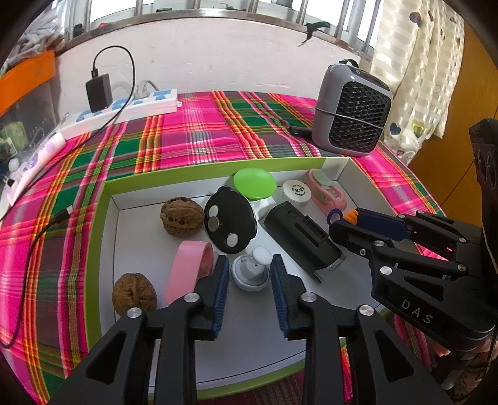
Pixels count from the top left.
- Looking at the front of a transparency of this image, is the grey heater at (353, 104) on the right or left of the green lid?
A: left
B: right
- B
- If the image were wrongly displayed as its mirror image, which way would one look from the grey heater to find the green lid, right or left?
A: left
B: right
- B
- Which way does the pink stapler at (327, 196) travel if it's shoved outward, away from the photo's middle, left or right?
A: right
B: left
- A
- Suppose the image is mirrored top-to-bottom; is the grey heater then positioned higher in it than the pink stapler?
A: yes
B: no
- B
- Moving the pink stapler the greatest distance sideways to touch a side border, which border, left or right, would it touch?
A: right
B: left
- B
